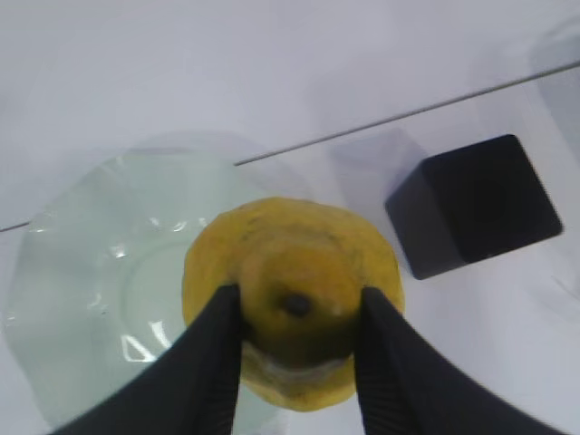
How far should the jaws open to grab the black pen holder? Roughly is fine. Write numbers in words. Eight centimetres
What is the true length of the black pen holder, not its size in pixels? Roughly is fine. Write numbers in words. Twelve centimetres
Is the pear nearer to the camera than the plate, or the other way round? The pear
